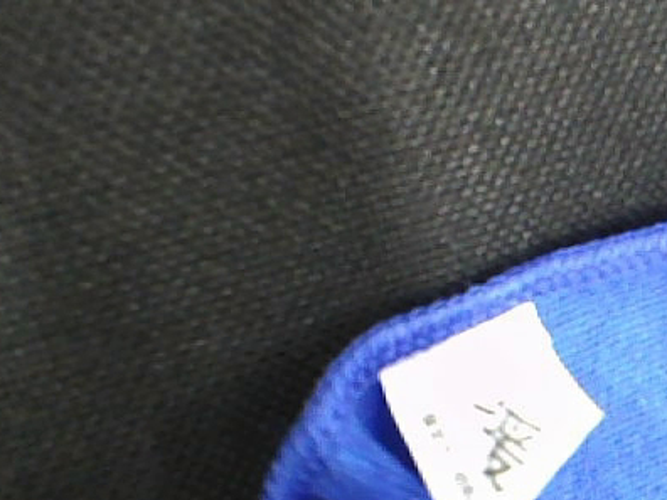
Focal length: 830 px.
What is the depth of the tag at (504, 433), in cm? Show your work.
Physical span ≈ 2.4 cm
Endpoints: (458, 335), (534, 498)
Apparent span = √((534 − 458)² + (498 − 335)²) = 180 px
Depth = focal length × physical span ÷ apparent span = 830 × 2.4 ÷ 180 = 11.1 cm
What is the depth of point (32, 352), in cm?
9.9
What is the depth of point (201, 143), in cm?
10.1
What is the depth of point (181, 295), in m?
0.103
